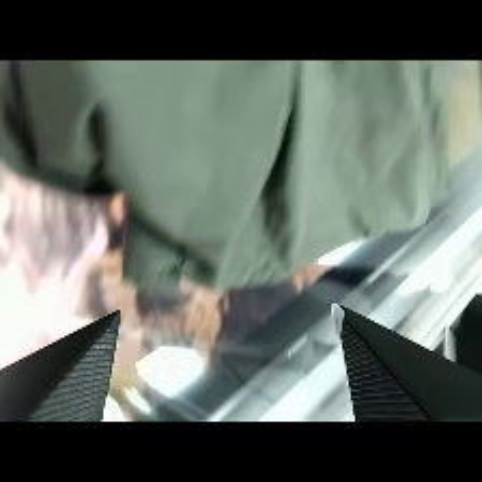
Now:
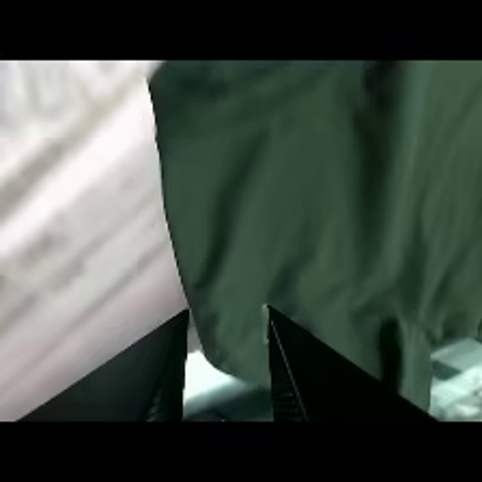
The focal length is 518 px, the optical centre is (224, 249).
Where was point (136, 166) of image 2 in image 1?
out of view
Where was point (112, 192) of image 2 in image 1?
out of view
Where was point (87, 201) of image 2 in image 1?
out of view
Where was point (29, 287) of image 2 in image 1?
out of view
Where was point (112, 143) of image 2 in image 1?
out of view
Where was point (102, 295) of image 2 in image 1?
out of view
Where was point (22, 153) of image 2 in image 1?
out of view
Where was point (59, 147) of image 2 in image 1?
out of view
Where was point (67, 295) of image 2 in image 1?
out of view
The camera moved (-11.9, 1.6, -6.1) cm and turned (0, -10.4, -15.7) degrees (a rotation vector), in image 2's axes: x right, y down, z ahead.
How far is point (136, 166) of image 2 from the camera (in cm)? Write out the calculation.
In image 1: out of view, so can't triangulate
Depth ≈ 28.4 cm
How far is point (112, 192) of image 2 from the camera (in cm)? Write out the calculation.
In image 1: out of view, so can't triangulate
Depth ≈ 28.3 cm
